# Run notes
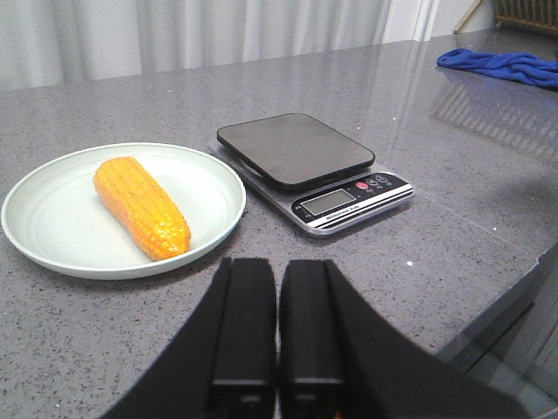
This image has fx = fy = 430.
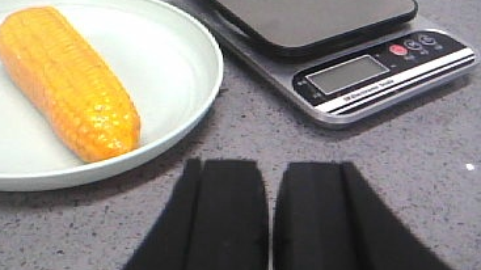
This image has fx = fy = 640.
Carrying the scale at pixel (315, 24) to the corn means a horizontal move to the left in the frame.
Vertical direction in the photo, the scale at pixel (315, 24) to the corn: down.
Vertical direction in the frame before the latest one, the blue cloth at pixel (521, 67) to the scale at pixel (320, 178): down.
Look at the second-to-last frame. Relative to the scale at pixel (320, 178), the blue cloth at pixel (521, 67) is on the right in the image.
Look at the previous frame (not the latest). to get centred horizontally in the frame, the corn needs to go right.
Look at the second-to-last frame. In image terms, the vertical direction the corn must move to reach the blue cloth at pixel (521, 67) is up.
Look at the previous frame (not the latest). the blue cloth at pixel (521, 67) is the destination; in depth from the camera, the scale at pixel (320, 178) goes farther
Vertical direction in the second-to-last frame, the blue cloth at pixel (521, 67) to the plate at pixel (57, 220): down.
